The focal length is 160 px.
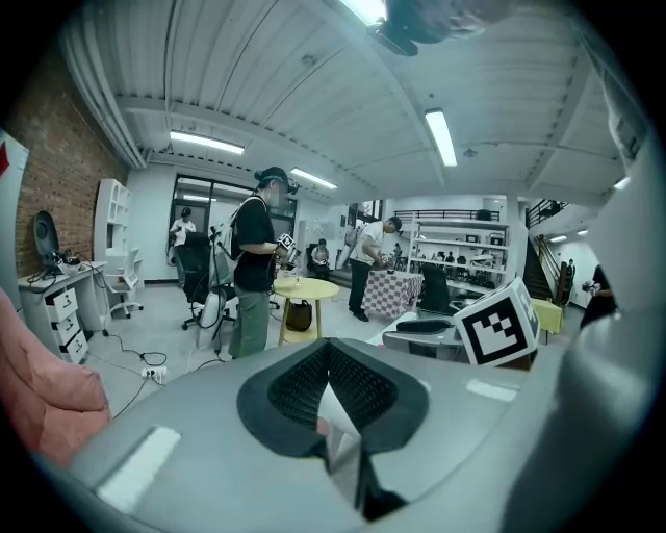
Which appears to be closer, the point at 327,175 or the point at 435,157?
the point at 435,157

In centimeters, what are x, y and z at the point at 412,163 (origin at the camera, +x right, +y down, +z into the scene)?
(166.5, -199.6, 261.5)

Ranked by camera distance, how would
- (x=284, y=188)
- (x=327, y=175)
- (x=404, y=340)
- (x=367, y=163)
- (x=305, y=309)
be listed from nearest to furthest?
(x=404, y=340)
(x=284, y=188)
(x=305, y=309)
(x=367, y=163)
(x=327, y=175)

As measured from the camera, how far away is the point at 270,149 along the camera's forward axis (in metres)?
2.665

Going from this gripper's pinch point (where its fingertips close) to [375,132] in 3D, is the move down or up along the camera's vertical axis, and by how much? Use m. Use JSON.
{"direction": "up", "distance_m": 2.093}

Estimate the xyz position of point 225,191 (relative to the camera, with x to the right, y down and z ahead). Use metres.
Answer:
(-2.854, -2.005, 3.645)

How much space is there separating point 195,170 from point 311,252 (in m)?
4.009

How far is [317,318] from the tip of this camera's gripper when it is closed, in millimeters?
1232

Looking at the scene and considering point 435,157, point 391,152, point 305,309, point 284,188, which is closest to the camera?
point 284,188

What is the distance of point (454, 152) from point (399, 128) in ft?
2.810

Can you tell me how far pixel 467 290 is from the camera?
2837 mm

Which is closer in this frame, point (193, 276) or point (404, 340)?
point (404, 340)

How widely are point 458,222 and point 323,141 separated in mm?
2951

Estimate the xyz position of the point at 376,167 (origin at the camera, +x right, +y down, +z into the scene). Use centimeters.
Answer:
(102.3, -210.8, 303.5)

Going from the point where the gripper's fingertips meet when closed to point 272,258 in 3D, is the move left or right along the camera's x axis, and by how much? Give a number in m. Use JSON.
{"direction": "left", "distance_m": 0.355}

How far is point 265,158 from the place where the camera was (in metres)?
3.030

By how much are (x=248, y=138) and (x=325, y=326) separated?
3.509m

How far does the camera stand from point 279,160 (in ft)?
10.310

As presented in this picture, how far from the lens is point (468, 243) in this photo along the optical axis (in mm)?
2412

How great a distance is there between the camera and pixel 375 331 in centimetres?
208.7

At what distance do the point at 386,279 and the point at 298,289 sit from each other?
143.8cm

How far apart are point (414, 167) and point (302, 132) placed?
2.280 m

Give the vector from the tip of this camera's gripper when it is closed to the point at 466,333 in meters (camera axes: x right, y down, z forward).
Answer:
(0.126, 0.015, 0.007)

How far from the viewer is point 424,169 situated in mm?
2684

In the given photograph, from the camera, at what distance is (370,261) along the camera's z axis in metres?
2.347

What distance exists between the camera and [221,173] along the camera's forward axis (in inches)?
130.01
